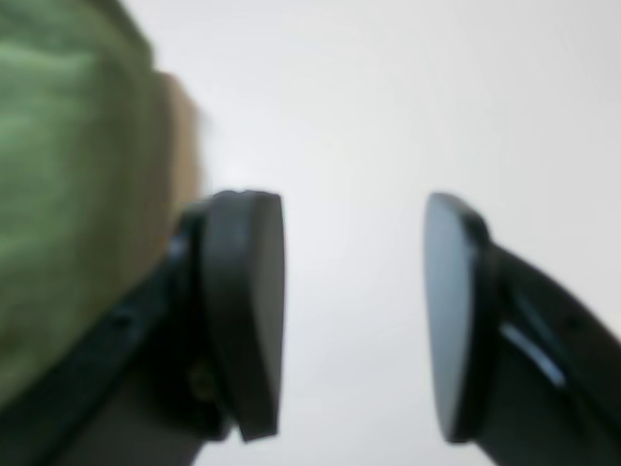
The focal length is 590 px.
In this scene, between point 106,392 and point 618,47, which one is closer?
point 106,392

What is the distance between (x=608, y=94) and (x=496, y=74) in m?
0.044

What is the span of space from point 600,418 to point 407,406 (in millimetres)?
124

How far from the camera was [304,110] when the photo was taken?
239 mm

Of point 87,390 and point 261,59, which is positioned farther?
point 261,59

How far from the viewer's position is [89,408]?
67mm

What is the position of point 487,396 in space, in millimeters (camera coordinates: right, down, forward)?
(28, 26, 88)

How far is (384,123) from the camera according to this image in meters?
0.232

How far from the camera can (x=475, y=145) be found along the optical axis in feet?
0.728

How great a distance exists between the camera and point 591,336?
0.072 m

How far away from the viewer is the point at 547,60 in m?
0.237

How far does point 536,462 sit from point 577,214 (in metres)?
0.148

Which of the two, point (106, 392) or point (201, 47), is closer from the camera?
point (106, 392)

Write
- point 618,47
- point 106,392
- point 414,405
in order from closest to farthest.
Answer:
point 106,392, point 414,405, point 618,47

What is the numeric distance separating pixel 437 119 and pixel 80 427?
192mm

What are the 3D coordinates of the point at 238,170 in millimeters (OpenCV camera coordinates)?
(-27, -23, 230)

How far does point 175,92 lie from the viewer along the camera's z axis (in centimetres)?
25.2

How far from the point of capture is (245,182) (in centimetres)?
22.6

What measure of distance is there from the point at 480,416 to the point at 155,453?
50 mm

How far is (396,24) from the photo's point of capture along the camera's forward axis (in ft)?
0.837

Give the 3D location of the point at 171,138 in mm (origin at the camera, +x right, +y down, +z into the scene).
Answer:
(-53, -36, 236)

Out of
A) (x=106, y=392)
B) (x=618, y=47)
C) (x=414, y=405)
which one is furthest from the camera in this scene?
(x=618, y=47)

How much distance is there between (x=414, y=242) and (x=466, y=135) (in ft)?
0.165
